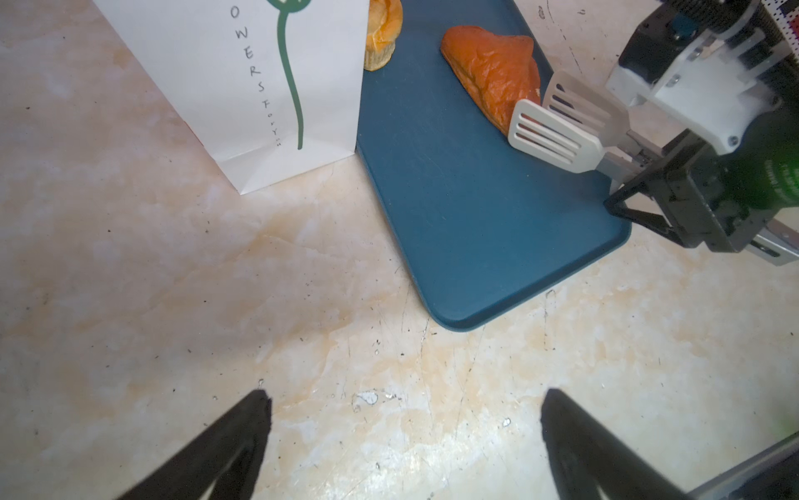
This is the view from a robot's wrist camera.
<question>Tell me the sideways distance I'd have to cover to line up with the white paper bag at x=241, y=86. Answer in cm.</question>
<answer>8.8 cm to the left.</answer>
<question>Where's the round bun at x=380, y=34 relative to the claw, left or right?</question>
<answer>Left.</answer>
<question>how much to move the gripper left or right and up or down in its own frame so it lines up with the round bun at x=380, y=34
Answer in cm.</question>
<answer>2.1 cm to the left, then 13.6 cm up.</answer>
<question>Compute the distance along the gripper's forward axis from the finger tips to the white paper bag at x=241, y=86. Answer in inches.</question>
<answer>About 4.5 in.</answer>
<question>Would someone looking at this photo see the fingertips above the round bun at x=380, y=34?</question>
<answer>No.</answer>
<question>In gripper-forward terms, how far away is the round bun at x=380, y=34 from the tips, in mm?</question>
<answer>About 263 mm.</answer>
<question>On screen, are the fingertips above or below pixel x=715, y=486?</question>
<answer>Above.</answer>
